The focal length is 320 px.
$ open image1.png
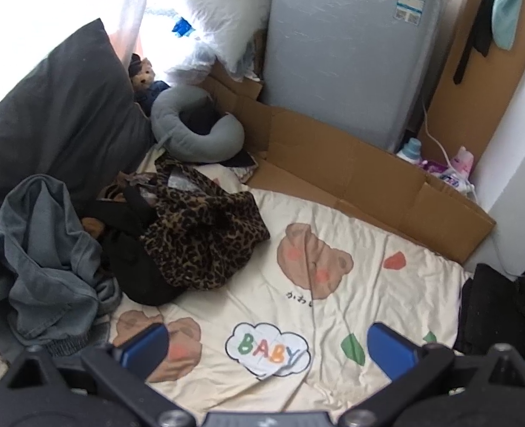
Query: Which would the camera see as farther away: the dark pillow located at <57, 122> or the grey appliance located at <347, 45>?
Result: The grey appliance.
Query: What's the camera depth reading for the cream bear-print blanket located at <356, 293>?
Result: 0.716 metres.
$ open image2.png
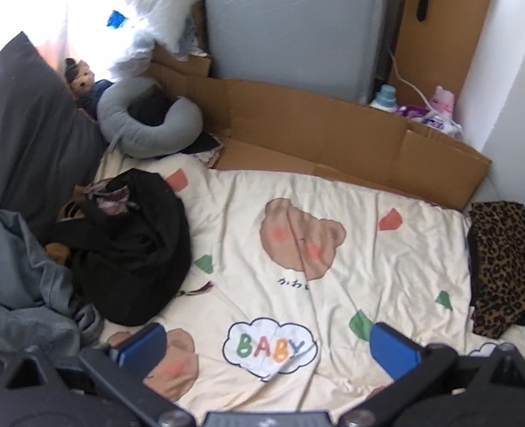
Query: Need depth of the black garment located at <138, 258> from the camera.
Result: 0.549 metres.
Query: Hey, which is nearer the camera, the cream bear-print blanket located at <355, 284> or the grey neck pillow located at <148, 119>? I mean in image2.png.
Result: The cream bear-print blanket.
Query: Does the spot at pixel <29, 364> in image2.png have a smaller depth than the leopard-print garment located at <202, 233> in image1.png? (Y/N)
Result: Y.
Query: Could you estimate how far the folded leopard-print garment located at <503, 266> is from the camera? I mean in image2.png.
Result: 0.554 metres.
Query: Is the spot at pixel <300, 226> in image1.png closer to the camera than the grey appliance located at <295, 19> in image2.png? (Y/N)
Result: N.
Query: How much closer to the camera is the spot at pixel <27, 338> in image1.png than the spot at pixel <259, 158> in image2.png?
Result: 0.397 metres.
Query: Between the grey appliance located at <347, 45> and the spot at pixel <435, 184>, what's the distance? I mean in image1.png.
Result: 0.431 metres.
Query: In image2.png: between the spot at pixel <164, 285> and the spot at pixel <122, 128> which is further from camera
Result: The spot at pixel <122, 128>.
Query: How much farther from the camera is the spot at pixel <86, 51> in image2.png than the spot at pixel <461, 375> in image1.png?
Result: 0.618 metres.
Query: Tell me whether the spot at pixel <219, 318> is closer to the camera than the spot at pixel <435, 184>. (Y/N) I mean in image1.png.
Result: Y.
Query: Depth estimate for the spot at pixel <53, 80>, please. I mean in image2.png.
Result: 0.576 metres.
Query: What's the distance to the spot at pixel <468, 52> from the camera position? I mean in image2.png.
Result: 0.688 metres.
